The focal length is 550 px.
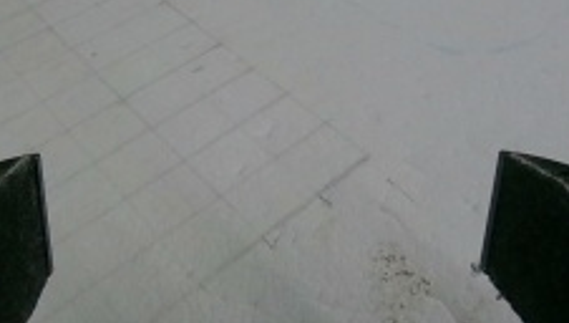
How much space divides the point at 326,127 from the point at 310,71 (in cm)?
2.9

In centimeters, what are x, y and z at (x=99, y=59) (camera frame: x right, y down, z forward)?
(-7.4, -4.1, 21.2)

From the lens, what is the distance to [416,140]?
192 millimetres

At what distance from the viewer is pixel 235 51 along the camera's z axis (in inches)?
8.56

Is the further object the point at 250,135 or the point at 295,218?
the point at 250,135

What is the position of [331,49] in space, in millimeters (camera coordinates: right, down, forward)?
(18, -44, 221)

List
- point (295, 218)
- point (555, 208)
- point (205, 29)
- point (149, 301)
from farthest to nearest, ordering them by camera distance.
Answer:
point (205, 29), point (295, 218), point (149, 301), point (555, 208)

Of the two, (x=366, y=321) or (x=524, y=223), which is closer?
(x=524, y=223)

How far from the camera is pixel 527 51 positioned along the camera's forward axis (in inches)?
8.82

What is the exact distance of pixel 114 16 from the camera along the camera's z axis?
0.230m

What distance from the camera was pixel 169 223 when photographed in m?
0.166

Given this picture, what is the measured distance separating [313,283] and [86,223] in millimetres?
71

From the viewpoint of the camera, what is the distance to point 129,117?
0.193 metres

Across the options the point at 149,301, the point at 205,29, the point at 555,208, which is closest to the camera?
the point at 555,208

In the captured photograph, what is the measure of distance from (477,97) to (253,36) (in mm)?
87

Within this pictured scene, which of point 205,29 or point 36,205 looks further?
point 205,29

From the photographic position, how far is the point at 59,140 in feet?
0.605

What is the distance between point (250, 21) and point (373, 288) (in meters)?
0.125

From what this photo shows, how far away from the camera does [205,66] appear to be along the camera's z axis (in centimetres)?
21.1

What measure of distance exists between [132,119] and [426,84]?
108 millimetres

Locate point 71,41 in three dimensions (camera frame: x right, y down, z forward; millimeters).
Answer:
(-89, -50, 219)

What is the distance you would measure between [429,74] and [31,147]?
0.485 ft

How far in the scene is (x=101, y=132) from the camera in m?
0.188
